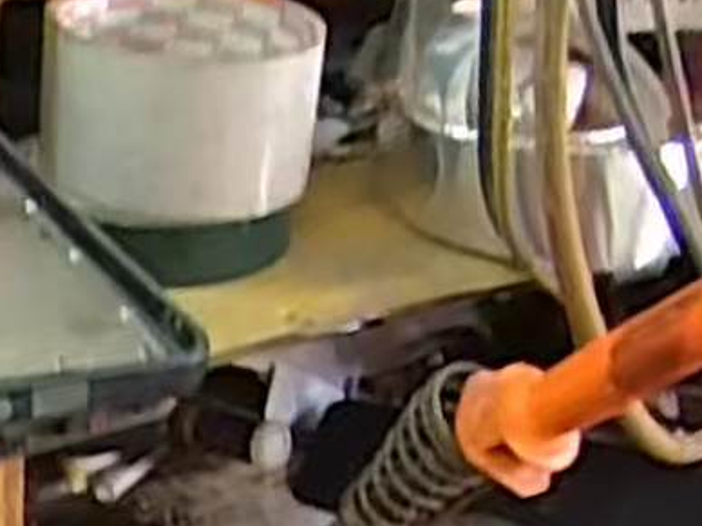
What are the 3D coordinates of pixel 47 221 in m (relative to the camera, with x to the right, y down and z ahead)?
(-0.077, -0.010, 0.365)

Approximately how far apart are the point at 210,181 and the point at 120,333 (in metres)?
0.101

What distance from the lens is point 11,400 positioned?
0.280 metres

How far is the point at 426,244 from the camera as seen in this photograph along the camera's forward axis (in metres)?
0.470

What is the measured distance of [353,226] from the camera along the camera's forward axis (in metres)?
0.481

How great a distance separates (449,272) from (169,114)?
0.348 ft

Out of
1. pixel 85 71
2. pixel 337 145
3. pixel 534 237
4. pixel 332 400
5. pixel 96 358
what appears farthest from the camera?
pixel 332 400

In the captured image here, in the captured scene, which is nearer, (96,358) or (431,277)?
(96,358)

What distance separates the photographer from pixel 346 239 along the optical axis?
470mm

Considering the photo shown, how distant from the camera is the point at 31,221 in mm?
365

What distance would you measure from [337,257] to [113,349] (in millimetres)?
150

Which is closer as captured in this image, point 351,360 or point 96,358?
point 96,358

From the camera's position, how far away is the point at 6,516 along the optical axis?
1.203ft

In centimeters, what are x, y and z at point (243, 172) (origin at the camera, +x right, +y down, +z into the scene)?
(-3.1, -2.6, 42.3)

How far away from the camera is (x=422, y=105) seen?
48.2 cm

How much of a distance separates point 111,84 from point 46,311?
0.326 ft

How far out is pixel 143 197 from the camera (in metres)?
0.405

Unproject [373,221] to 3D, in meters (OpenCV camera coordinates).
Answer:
(0.007, -0.014, 0.486)

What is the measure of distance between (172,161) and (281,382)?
0.262 metres

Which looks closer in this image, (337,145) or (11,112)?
(11,112)

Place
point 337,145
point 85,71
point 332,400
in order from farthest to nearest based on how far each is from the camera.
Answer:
point 332,400, point 337,145, point 85,71

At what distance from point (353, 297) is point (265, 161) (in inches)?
1.88

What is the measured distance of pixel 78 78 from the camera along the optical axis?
15.87 inches
